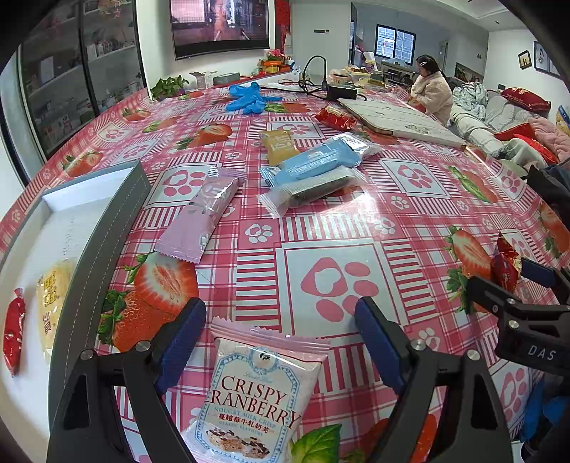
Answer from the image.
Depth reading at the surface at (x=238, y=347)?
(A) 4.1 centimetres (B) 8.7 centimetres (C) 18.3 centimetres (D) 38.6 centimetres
B
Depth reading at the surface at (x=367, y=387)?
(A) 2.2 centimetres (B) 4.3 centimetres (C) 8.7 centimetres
C
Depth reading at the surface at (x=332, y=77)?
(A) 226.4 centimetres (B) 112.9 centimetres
B
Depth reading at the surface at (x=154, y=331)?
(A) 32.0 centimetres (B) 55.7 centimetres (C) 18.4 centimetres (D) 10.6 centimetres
D
